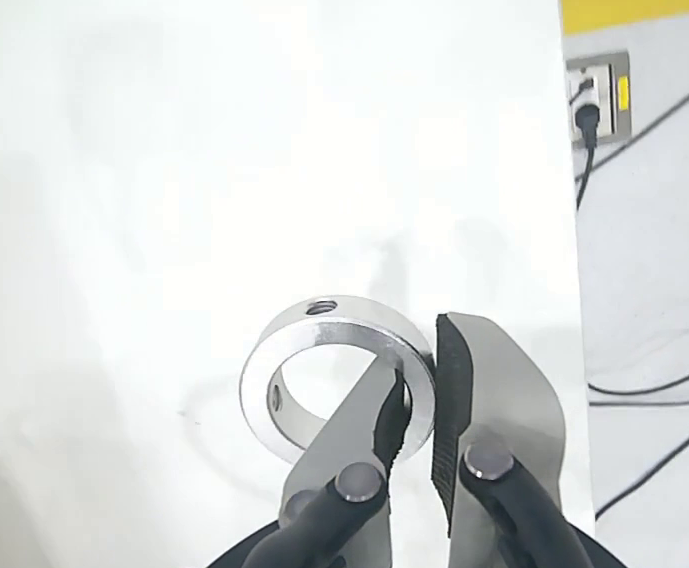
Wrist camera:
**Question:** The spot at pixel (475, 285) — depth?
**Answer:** Around 6.0 inches.

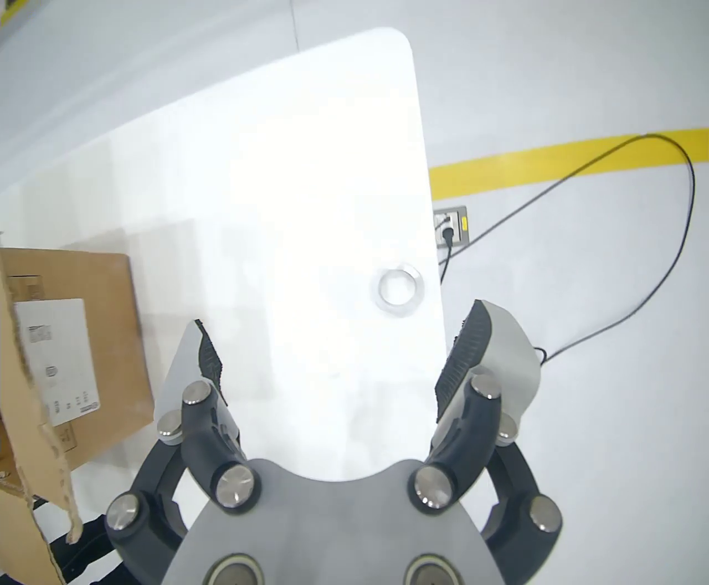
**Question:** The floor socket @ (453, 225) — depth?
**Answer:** Around 32.4 inches.

